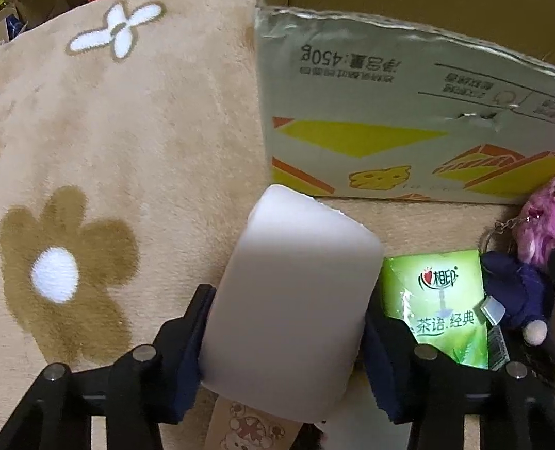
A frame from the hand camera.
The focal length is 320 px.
depth from camera for the open cardboard box at (444, 141) Answer: 4.0 inches.
For the spot at pixel (296, 78) and the spot at pixel (103, 120), which is farther from the camera? Answer: The spot at pixel (103, 120).
Could you figure out which of the spot at pixel (223, 171) and the spot at pixel (346, 409) is farther away? Answer: The spot at pixel (223, 171).
distance camera the spot at pixel (200, 61) Answer: 7.7 inches.
Is the spot at pixel (249, 19) nearer to the camera than the spot at pixel (157, 418), or the other way round? Answer: The spot at pixel (157, 418).
How far is the open cardboard box at (444, 141) located from the spot at pixel (103, 120)? Answer: 7.9 inches.
